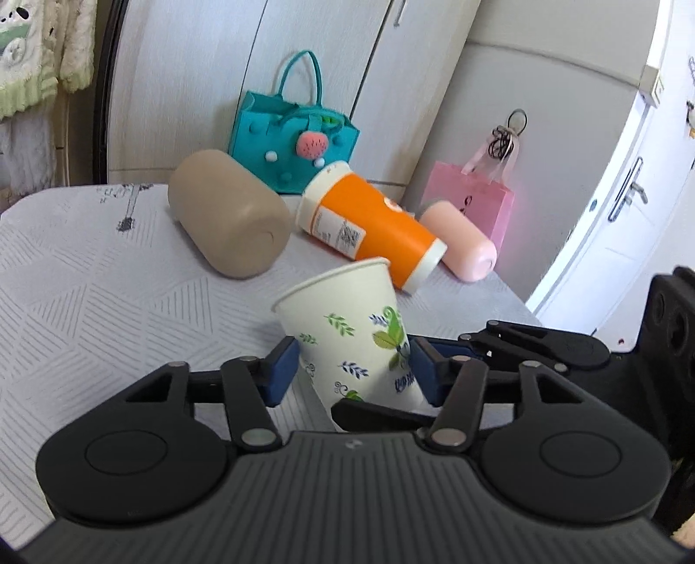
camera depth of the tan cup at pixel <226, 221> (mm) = 211
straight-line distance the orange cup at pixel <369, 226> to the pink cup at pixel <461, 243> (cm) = 13.1
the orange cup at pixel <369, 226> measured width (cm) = 6.8
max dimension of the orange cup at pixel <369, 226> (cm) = 13.7
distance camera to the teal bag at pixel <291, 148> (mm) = 699
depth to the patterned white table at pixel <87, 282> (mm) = 183
